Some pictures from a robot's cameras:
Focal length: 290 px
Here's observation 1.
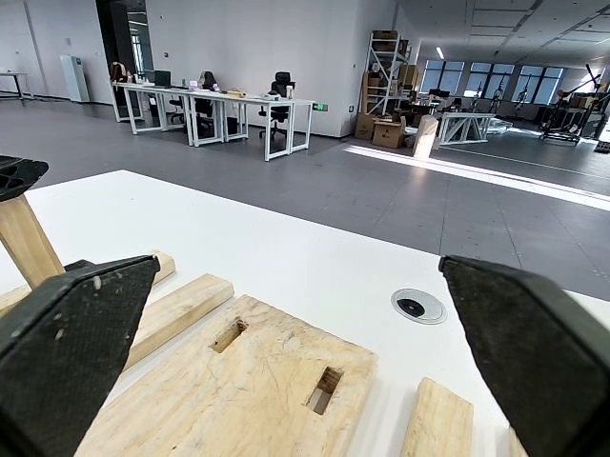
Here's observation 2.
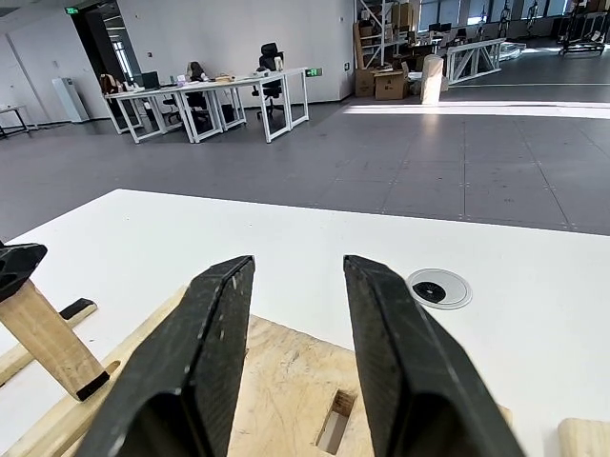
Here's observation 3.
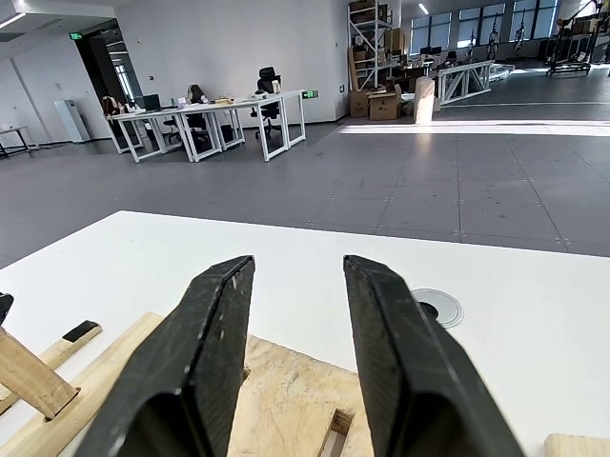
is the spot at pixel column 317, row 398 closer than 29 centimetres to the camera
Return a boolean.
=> true
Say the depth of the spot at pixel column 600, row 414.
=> It's 19.1 centimetres away.
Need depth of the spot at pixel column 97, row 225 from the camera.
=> 61.2 centimetres, roughly.
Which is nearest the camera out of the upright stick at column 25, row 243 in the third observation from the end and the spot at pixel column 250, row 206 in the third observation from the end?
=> Pretty sure it's the upright stick at column 25, row 243 in the third observation from the end.
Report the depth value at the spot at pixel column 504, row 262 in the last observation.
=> Around 33.8 centimetres.
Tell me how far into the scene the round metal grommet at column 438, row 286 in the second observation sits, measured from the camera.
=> The round metal grommet at column 438, row 286 in the second observation sits about 28.8 centimetres away.
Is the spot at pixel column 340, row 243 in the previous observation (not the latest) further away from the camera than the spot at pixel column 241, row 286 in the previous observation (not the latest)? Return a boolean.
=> true
